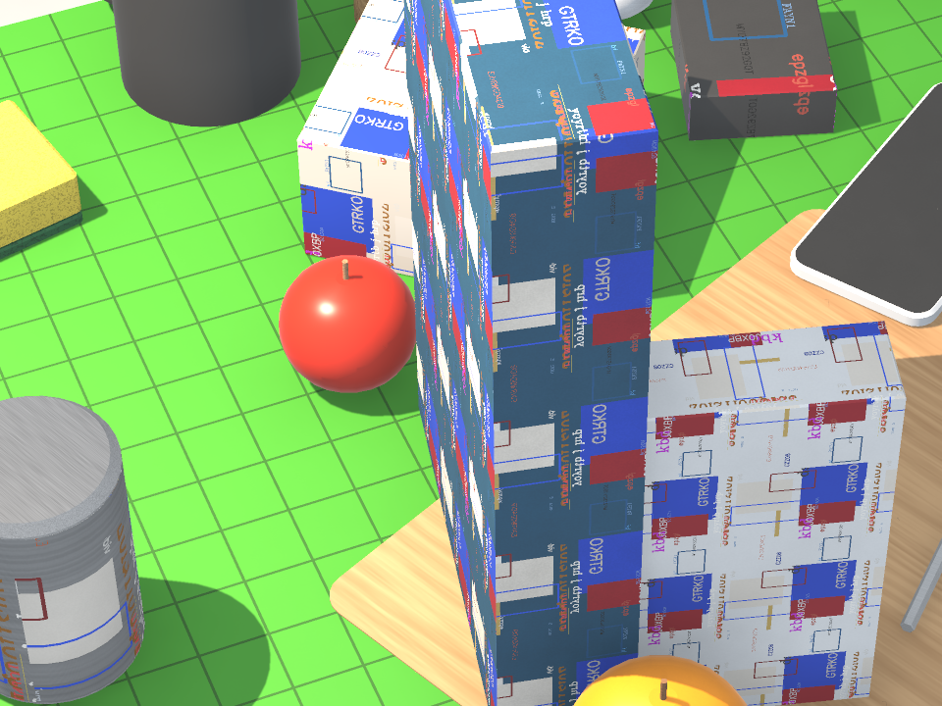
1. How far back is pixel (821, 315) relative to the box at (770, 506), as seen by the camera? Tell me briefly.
24 cm, approximately.
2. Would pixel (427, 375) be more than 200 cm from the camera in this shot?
no
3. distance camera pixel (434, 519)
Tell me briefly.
The camera is 134 cm from pixel (434, 519).
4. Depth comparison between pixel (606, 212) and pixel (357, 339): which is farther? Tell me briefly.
Pixel (357, 339) is further.
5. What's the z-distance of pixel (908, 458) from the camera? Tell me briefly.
I'd say 136 cm.
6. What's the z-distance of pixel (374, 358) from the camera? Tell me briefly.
Estimated at 136 cm.
